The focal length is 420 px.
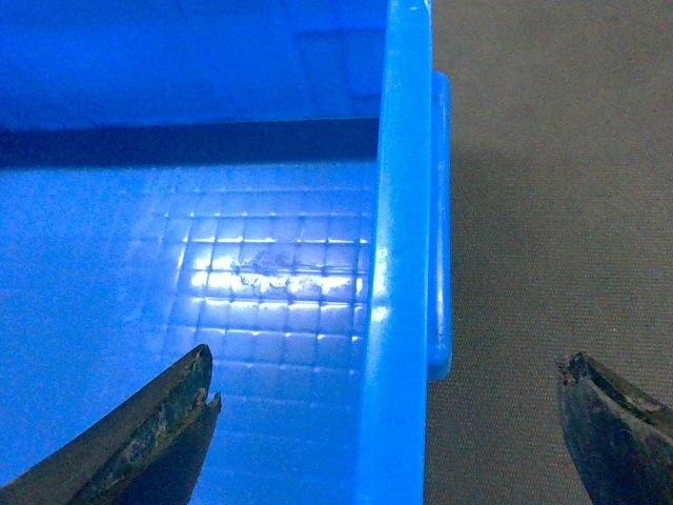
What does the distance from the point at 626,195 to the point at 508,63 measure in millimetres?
145

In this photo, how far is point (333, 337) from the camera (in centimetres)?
26.2

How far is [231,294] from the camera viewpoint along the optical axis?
0.286 metres

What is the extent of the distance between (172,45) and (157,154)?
0.101 metres

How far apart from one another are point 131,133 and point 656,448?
1.292 feet

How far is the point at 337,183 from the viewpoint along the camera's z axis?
305mm

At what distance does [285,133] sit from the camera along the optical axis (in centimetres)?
32.8

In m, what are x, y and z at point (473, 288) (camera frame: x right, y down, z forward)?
(0.084, 0.018, 0.274)

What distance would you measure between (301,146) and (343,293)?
0.401 feet

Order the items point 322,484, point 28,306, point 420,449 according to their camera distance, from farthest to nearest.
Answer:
point 28,306 > point 322,484 > point 420,449

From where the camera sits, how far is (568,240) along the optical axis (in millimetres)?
276

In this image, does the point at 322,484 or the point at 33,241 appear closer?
the point at 322,484

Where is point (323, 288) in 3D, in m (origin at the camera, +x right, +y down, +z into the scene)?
(-0.014, 0.018, 0.277)

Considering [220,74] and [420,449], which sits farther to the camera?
[220,74]

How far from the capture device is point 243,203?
313 millimetres

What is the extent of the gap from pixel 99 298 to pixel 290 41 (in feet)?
0.720

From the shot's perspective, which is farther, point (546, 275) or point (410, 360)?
point (546, 275)

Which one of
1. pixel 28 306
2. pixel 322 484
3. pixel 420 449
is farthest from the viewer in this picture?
pixel 28 306

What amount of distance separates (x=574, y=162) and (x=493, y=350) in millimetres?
150

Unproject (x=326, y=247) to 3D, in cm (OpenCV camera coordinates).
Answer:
(-1.2, -0.9, 28.8)

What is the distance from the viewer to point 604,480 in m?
0.083

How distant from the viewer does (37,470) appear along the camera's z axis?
6.5 cm

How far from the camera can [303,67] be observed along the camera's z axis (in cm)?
27.6
